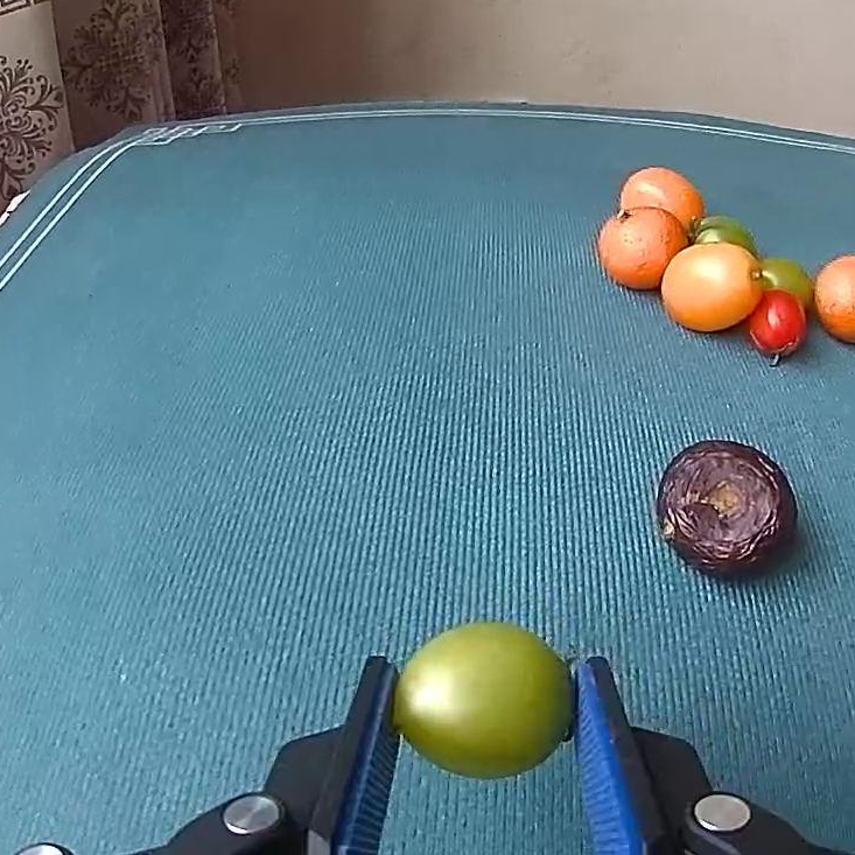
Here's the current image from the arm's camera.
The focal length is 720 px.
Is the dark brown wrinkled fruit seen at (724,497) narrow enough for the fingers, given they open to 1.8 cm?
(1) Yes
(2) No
(2) No
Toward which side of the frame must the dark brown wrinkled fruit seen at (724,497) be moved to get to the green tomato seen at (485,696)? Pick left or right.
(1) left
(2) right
(1) left
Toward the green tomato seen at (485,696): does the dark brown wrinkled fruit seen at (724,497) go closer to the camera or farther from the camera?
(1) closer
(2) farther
(1) closer
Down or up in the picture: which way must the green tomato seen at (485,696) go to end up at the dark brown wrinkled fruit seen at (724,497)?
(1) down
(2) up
(2) up
